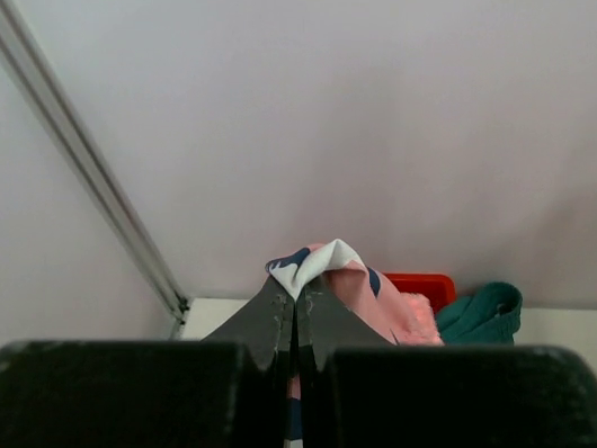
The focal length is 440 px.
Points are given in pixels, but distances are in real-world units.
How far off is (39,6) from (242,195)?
308mm

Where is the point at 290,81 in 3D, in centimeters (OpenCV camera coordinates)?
(-0.9, -15.1, 45.8)

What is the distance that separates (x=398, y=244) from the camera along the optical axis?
636 millimetres

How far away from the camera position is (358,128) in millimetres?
492

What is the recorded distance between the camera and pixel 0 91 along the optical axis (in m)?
0.458

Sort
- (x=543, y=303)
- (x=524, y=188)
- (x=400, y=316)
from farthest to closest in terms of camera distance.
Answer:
(x=543, y=303)
(x=524, y=188)
(x=400, y=316)

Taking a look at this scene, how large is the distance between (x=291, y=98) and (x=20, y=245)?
346 mm

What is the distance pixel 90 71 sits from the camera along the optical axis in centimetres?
48.1

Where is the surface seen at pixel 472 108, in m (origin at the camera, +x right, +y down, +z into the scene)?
(0.182, -0.121, 0.452)

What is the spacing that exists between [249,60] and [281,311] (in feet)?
1.310

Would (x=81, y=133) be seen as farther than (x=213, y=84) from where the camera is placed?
Yes

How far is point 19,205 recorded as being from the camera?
1.605 feet

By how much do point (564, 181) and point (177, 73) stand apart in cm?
46.0

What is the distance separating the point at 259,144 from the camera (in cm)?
52.9

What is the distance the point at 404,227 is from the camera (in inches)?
23.89

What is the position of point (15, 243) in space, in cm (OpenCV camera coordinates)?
(-31.5, 2.2, 48.4)

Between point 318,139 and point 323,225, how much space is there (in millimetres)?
154

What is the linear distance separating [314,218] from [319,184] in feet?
0.227

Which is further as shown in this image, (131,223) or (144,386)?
(131,223)

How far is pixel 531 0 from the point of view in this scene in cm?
36.6

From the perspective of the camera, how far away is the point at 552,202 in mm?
535

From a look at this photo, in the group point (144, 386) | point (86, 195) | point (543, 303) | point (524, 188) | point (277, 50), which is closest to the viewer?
point (144, 386)

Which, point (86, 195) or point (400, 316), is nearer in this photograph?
point (400, 316)
